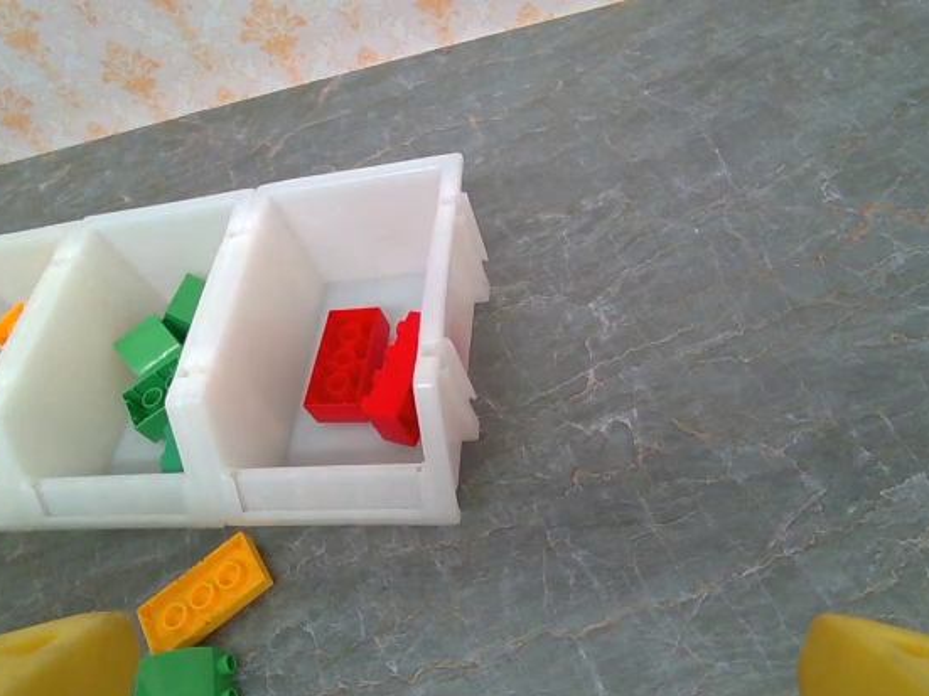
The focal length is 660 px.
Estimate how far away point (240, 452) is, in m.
0.32
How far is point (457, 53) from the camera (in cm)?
53.1
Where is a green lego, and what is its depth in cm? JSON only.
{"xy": [186, 695], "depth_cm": 28.6}
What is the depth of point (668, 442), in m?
0.31
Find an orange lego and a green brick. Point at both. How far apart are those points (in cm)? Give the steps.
Orange lego: at (231, 577), depth ≈ 32.4 cm
Green brick: at (149, 346), depth ≈ 39.7 cm
Gap across the image ≈ 14.2 cm
Depth gap = 39.7 − 32.4 = 7.3 cm
Distance = √(gap across the image² + depth gap²) = √(14.2² + 7.3²) = 16.0 cm
